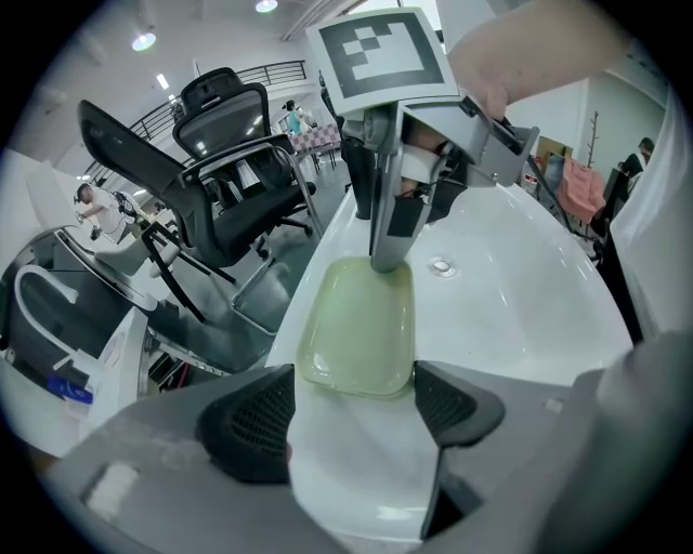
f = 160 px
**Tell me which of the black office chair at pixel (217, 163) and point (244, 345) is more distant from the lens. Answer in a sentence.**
Of the black office chair at pixel (217, 163) and point (244, 345), the one sitting further away is point (244, 345).

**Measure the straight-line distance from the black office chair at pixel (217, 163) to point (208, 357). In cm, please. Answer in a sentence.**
The black office chair at pixel (217, 163) and point (208, 357) sit about 88.4cm from each other.

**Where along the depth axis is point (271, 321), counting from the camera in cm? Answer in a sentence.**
From the lens, point (271, 321) is about 71.5cm away.

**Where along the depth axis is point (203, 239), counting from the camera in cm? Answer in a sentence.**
Point (203, 239) has a depth from the camera of 32.1cm.

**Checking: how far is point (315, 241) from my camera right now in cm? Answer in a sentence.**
The camera is separated from point (315, 241) by 109.6cm.

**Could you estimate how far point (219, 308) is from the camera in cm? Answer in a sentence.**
Point (219, 308) sits 88.3cm from the camera.

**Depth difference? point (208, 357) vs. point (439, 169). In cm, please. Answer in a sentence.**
Point (208, 357) sits deeper in the scene than point (439, 169), by 56.2cm.

